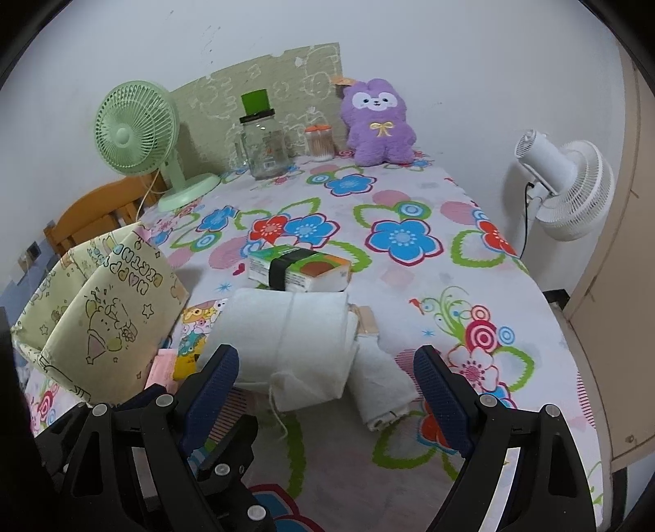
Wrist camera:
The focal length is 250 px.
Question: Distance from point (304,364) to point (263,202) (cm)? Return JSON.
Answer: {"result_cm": 32.9}

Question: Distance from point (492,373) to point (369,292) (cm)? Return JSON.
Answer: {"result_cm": 11.8}

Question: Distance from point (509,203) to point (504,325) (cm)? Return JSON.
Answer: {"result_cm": 67.6}

